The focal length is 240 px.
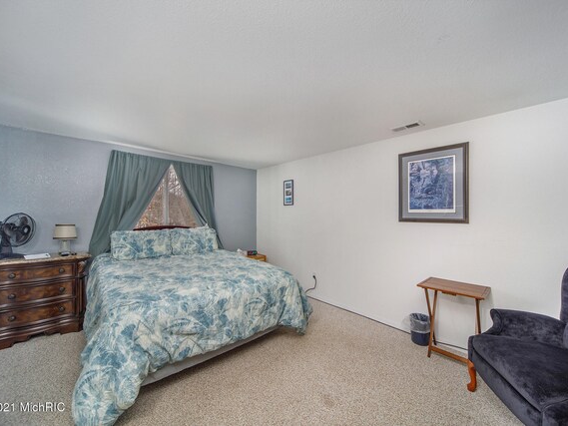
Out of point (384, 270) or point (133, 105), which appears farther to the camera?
point (384, 270)

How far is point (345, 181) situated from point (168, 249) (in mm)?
2779

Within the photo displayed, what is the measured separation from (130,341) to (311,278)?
2.76 meters

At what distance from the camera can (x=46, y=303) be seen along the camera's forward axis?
2.75 metres

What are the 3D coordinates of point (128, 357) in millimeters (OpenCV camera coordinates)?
(-1027, 965, 1648)

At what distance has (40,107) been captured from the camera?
2.41 meters

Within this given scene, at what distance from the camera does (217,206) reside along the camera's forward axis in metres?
4.60

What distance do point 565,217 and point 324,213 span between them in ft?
8.40

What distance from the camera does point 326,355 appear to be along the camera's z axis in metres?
2.29

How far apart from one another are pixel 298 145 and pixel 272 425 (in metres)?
2.98

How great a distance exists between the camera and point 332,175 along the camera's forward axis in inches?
143

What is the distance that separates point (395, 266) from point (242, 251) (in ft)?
8.59

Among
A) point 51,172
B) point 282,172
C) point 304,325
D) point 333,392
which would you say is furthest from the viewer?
point 282,172

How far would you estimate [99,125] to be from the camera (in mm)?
2809

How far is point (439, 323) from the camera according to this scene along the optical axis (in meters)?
2.46

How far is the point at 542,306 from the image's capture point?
1866 millimetres

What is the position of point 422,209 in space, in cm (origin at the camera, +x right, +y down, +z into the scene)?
(161, -5, 261)

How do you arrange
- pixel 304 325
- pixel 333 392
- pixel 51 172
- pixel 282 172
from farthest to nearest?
1. pixel 282 172
2. pixel 51 172
3. pixel 304 325
4. pixel 333 392

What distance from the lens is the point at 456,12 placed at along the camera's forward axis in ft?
3.64

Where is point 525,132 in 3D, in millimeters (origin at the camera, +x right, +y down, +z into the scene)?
(2193, -731, 1994)

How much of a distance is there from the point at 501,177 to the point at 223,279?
2.85 m

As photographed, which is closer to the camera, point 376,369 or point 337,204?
point 376,369
